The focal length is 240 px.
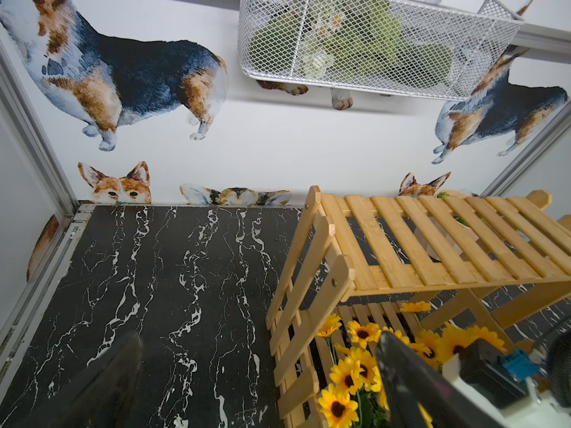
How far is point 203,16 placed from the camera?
1.203 feet

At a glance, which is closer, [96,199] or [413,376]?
[413,376]

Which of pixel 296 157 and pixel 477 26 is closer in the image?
pixel 477 26

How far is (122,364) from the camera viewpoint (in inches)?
2.92

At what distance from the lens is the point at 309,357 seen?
0.273m

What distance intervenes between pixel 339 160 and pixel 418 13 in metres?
0.330

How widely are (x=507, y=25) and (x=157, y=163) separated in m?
0.630

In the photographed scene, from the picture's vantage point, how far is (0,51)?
319mm

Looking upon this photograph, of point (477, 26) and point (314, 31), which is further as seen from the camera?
point (477, 26)

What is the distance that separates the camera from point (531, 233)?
0.281 m

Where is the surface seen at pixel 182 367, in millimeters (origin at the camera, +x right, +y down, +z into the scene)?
(-158, 220, 355)

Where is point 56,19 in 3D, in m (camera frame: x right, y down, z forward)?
(-0.347, -0.277, 0.320)

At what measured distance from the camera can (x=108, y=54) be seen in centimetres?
36.4

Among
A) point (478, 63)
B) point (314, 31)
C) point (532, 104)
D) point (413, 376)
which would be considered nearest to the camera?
point (413, 376)

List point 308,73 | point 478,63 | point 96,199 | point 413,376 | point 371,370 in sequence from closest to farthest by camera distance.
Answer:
point 413,376 < point 371,370 < point 308,73 < point 478,63 < point 96,199

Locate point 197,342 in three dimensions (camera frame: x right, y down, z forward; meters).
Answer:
(-0.147, 0.198, 0.384)

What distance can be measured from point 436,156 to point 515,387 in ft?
1.991

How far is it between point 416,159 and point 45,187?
0.889 meters

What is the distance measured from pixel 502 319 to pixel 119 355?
1.473 ft

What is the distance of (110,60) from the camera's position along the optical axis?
1.212ft

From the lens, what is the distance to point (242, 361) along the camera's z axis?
15.09 inches

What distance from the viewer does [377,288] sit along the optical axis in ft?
0.629

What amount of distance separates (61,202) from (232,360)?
0.495m
